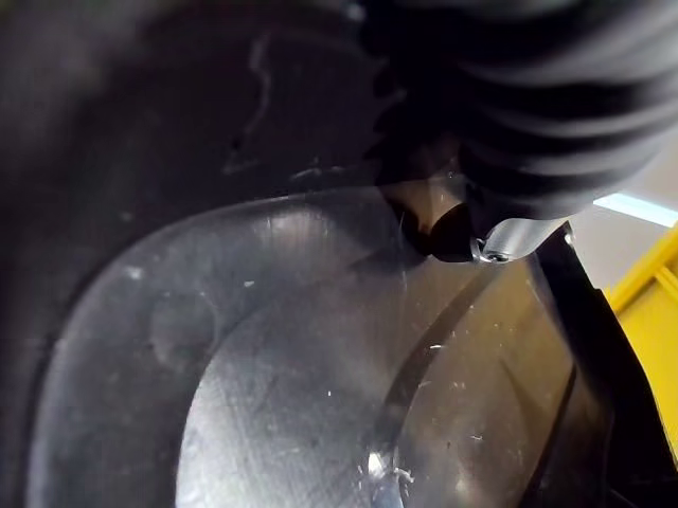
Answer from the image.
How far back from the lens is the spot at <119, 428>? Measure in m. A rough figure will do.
Approximately 0.08 m

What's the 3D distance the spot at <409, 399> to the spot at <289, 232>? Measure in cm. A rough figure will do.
Approximately 7 cm

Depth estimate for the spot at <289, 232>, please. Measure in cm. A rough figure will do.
Approximately 10 cm

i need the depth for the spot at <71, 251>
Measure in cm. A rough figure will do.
Approximately 8 cm

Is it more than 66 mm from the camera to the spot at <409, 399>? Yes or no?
Yes

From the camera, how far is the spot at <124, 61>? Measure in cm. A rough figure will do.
Approximately 7 cm

